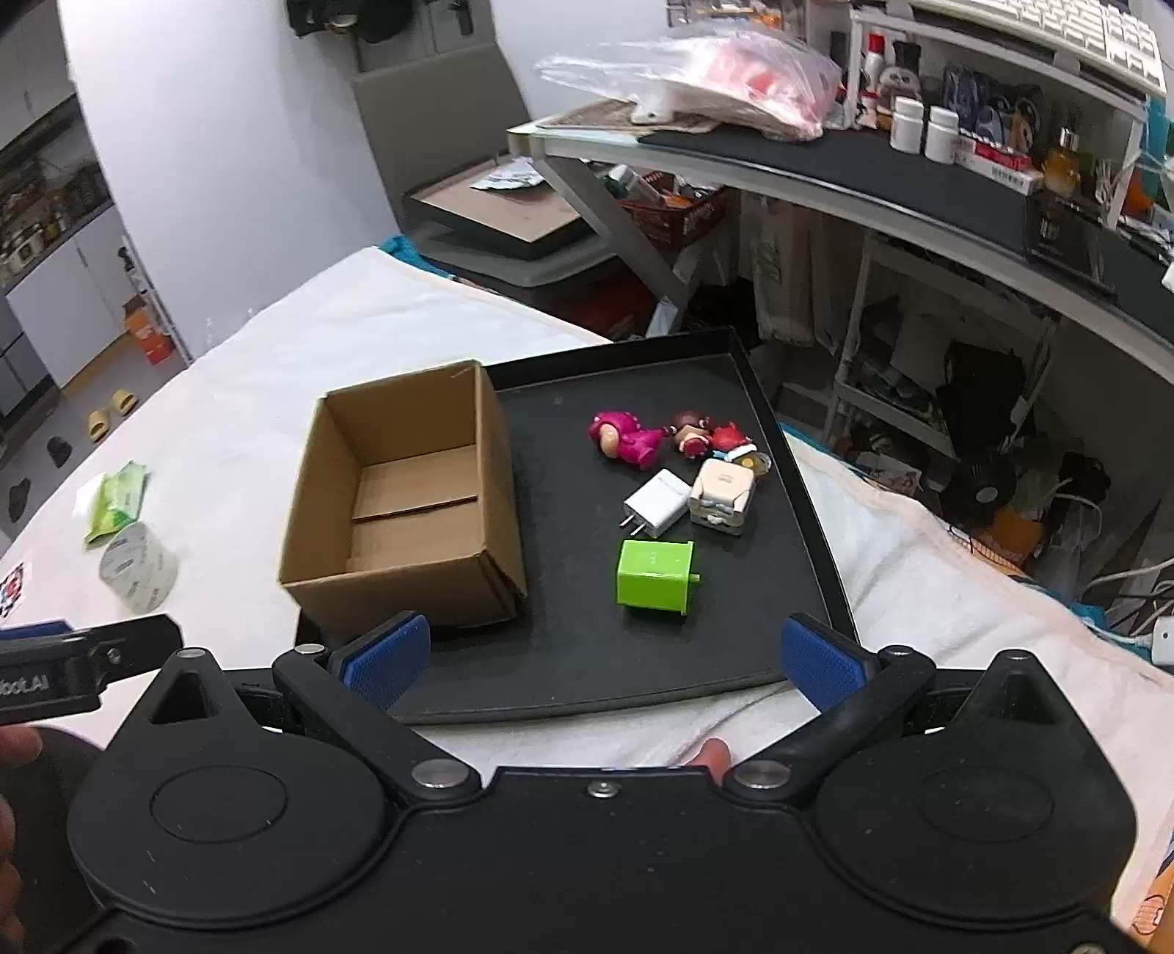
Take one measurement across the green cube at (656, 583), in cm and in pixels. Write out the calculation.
Physical span ≈ 4.7 cm
Opposite edges: (656, 611), (658, 541)
Span in the image = sqrt((658 - 656)^2 + (611 - 541)^2) = 70 px
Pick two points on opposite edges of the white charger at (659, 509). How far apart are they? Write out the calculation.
Physical span ≈ 3.8 cm
Opposite edges: (640, 488), (672, 524)
Span in the image = sqrt((672 - 640)^2 + (524 - 488)^2) = 48 px
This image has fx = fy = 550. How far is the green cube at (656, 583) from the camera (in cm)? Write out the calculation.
Distance from the camera = focal length * physical span / span in the image = 550 * 4.7 / 70 = 36.9 cm
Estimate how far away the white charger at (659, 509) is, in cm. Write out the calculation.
Distance from the camera = focal length * physical span / span in the image = 550 * 3.8 / 48 = 43.5 cm
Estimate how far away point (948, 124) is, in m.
0.36
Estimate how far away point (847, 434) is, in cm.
94.0
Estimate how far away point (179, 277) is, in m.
1.25
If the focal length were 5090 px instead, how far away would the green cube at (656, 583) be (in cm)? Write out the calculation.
Distance from the camera = focal length * physical span / span in the image = 5090 * 4.7 / 70 = 341.8 cm
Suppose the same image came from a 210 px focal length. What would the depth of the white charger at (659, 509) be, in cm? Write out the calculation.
Distance from the camera = focal length * physical span / span in the image = 210 * 3.8 / 48 = 16.6 cm
